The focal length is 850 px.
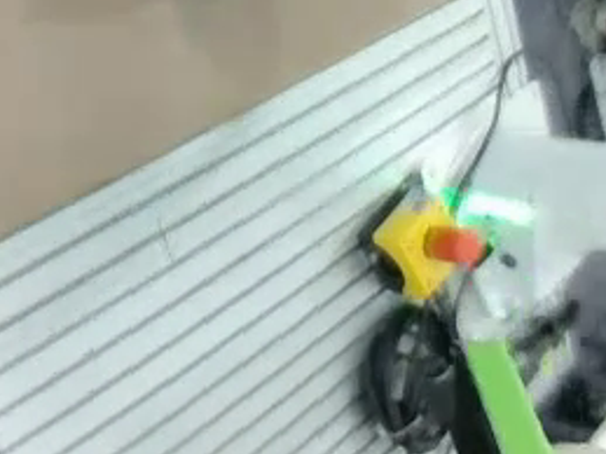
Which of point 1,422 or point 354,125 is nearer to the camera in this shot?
point 1,422

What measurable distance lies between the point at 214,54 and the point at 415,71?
38.4 cm

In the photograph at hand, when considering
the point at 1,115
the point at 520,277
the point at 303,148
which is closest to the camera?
the point at 1,115

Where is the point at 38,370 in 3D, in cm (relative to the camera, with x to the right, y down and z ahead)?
(-19.6, 11.1, 61.3)

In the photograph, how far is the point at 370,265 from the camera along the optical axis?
2.776 ft

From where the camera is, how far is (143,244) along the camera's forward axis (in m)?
0.661

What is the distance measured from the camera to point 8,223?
43.5cm

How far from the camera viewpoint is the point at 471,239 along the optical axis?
787 mm

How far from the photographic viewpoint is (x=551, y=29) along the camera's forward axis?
2.422 metres

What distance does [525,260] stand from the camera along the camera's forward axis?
0.895 metres

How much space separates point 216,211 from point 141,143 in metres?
0.223

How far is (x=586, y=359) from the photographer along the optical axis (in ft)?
8.730

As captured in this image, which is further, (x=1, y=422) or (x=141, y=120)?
(x=1, y=422)

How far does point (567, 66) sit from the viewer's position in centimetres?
250.6

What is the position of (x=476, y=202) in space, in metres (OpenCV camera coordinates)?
(0.184, -0.024, 0.890)

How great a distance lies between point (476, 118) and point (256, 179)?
12.50 inches

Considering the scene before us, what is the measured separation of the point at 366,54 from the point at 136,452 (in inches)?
16.58

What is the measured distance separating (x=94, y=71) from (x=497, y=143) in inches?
21.82

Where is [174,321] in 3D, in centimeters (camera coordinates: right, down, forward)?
(-10.5, 7.9, 69.3)

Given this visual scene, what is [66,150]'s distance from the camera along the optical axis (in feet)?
1.487

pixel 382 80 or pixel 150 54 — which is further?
pixel 382 80

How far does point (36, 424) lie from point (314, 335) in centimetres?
28.9

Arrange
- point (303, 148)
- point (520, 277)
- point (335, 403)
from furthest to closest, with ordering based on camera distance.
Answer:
point (520, 277) → point (335, 403) → point (303, 148)
